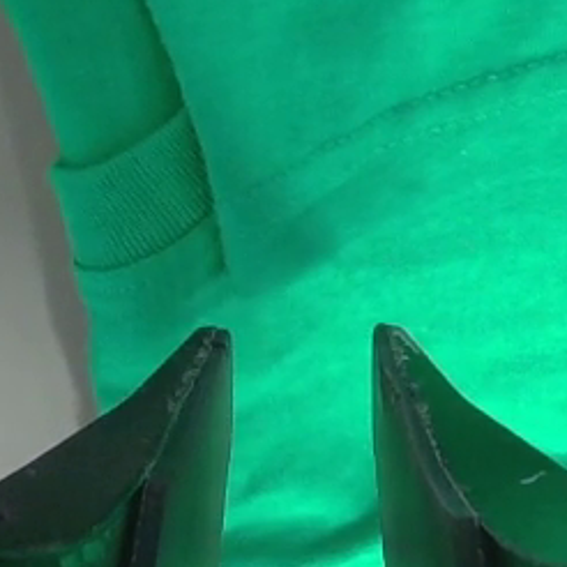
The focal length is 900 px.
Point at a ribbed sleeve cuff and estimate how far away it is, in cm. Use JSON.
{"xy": [130, 197], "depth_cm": 15.4}
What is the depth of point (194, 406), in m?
0.107
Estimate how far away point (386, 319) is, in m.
0.180
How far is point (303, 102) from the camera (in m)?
0.149
